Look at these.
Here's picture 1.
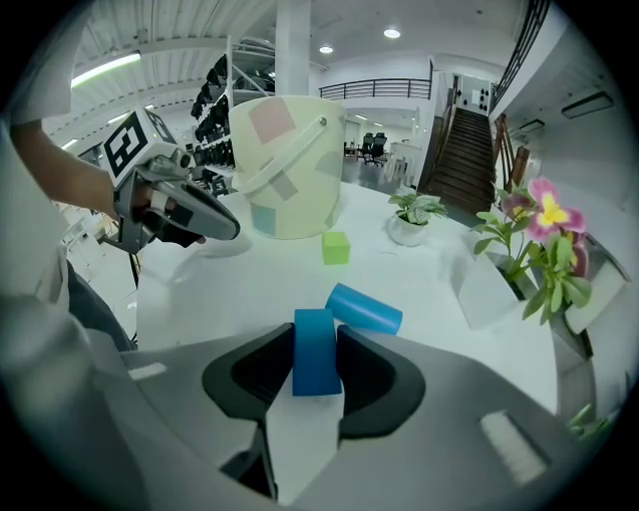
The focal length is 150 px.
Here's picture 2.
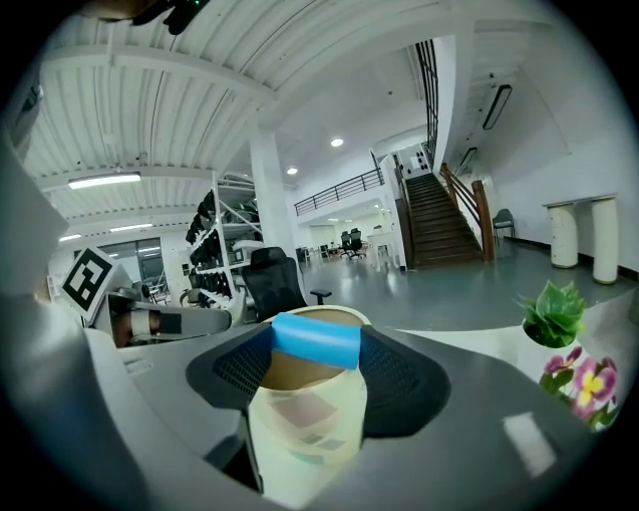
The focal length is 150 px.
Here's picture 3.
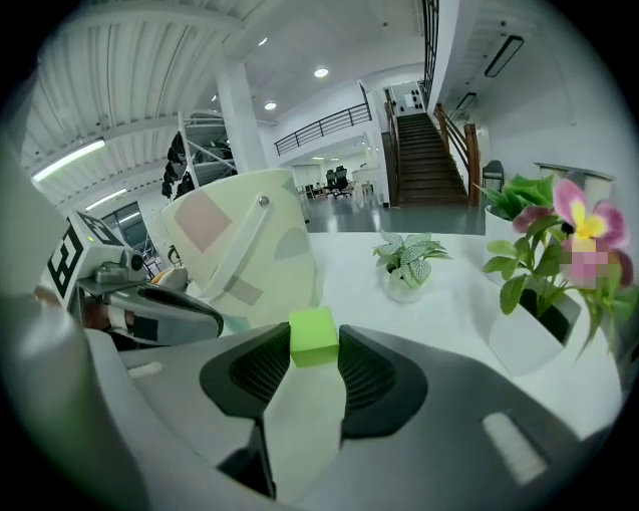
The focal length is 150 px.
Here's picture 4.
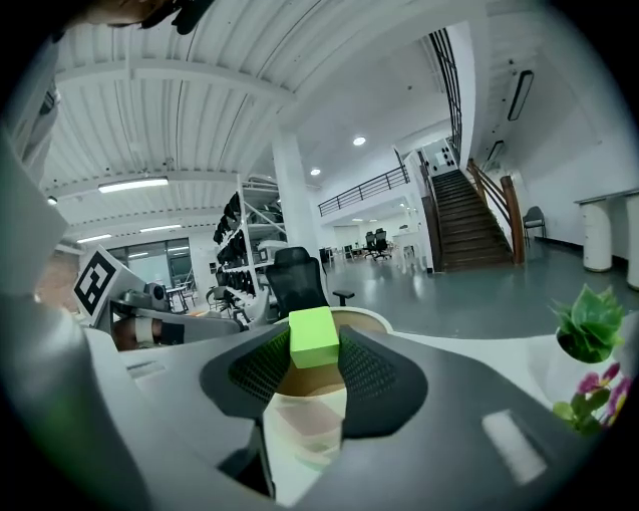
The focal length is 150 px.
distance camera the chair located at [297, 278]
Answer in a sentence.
It's roughly 1.377 meters from the lens.
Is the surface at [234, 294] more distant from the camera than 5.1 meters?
no
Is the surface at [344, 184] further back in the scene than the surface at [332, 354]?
yes
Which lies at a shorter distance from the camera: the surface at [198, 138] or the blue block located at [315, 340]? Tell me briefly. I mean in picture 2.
the blue block located at [315, 340]
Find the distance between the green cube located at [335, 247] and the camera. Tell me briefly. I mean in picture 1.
Looks like 0.171 meters.
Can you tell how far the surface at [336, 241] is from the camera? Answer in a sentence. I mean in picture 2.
It's 5.804 meters away.
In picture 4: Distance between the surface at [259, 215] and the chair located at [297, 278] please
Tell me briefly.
About 0.805 meters, straight-line.
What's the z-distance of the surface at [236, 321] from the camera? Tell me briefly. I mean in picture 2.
0.986 meters from the camera.
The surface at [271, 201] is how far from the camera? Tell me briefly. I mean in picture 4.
Somewhere near 1.771 meters.
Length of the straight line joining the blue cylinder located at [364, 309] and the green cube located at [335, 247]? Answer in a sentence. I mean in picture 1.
It comes to 0.079 meters.
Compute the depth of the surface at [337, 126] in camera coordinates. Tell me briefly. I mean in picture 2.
3.591 meters from the camera.
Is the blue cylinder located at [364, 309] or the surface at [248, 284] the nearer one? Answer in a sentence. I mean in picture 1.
The blue cylinder located at [364, 309] is nearer.
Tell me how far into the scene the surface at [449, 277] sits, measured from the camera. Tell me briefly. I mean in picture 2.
1.701 meters.
